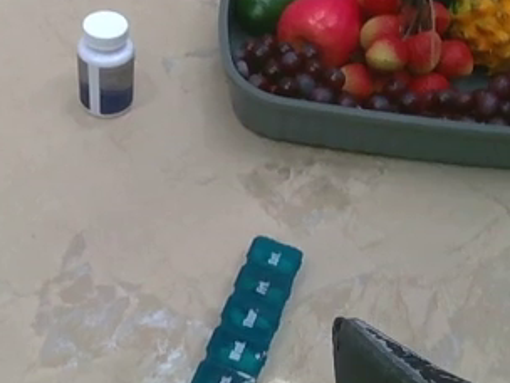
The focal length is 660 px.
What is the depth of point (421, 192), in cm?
58.1
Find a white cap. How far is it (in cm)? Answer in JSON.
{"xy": [103, 27], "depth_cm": 55.5}
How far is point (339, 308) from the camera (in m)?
0.501
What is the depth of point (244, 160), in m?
0.591
